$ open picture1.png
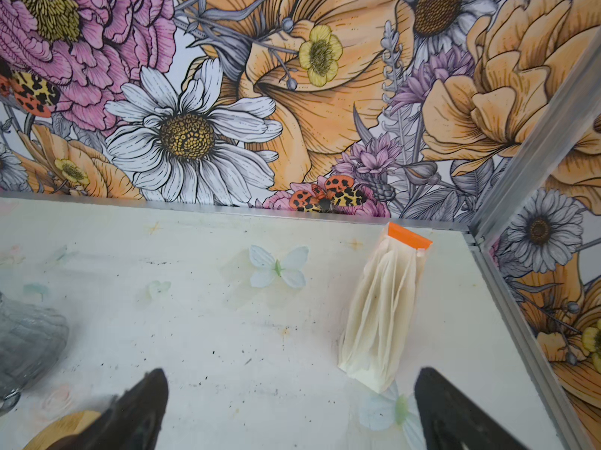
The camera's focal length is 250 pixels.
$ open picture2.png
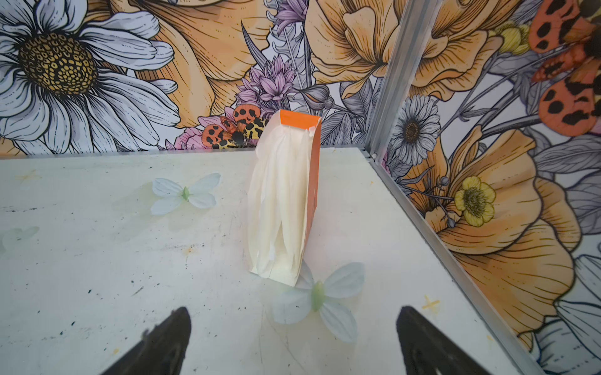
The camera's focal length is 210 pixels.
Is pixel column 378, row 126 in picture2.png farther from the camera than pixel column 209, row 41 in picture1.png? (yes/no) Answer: Yes.
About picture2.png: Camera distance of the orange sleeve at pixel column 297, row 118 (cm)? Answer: 23.8
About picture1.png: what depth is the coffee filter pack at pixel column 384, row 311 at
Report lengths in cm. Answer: 26.8
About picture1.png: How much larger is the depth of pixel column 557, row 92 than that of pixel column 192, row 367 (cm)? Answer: 6.2
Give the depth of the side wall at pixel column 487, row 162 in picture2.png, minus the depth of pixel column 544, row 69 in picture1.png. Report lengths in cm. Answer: -7.8
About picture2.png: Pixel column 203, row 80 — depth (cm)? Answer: 37.3
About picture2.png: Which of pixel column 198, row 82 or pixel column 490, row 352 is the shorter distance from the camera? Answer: pixel column 490, row 352
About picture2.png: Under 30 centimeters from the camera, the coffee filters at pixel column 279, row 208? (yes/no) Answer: Yes.
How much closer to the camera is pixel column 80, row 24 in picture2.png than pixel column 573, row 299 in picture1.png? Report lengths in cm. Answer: 4.7
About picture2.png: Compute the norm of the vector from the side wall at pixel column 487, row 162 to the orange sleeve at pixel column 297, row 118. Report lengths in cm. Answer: 25.7
